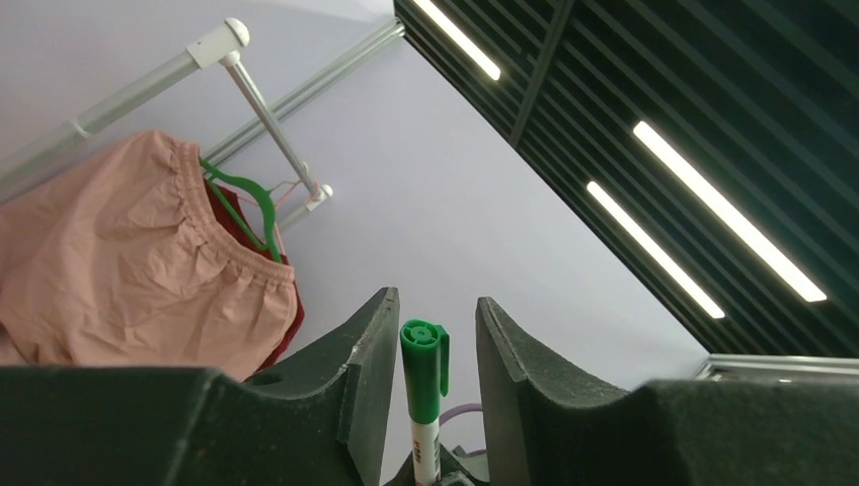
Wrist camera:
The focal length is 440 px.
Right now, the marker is 0.03 meters from the gripper tips.
